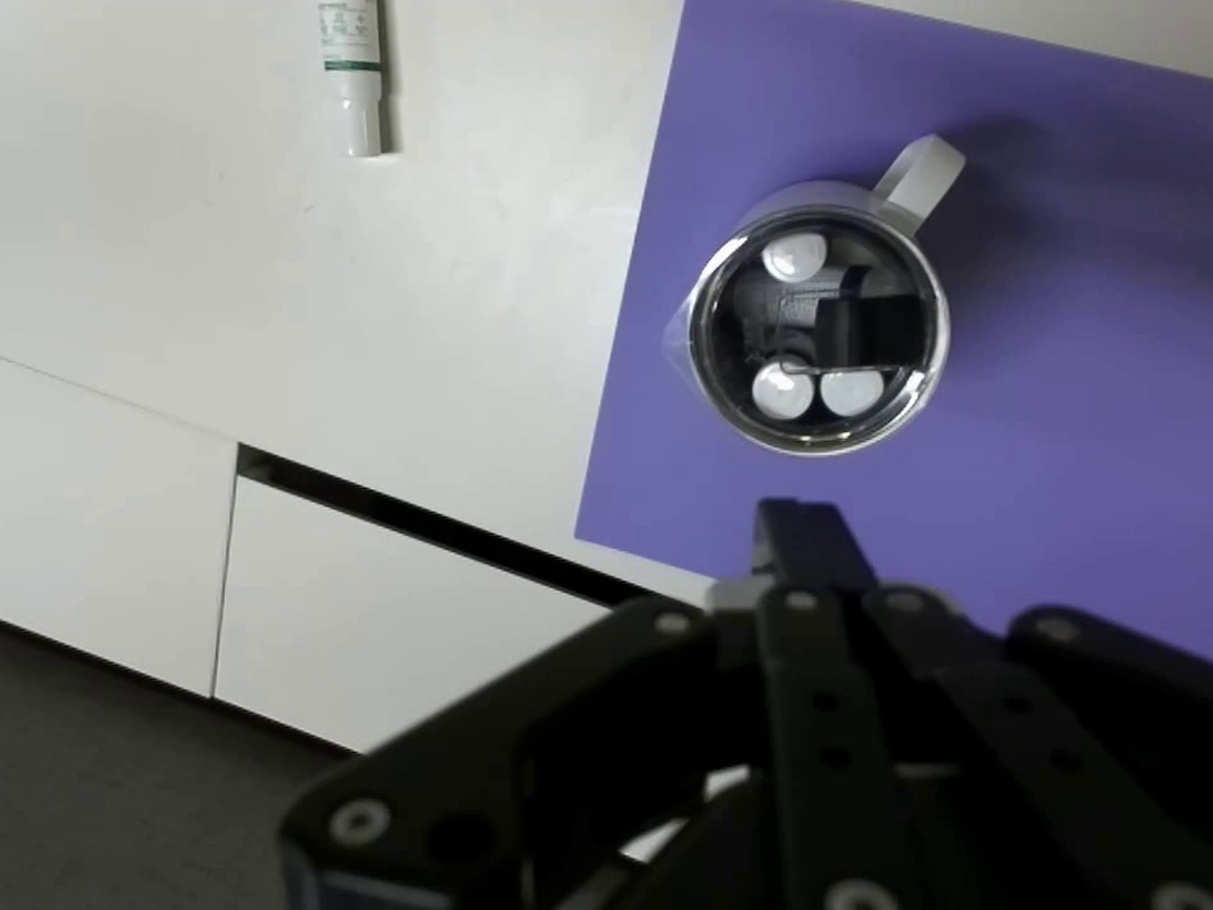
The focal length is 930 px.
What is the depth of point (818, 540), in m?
0.150
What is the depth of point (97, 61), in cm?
42.7
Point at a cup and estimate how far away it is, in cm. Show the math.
Pixel: (852, 333)
Edge pixels: (697, 281), (946, 302)
Apparent span = sqrt((946 - 697)^2 + (302 - 281)^2) = 250 px
Actual span: about 8.0 cm
Distance from the camera = focal length * actual span / apparent span = 930 * 8.0 / 250 = 29.8 cm
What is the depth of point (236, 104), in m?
0.421
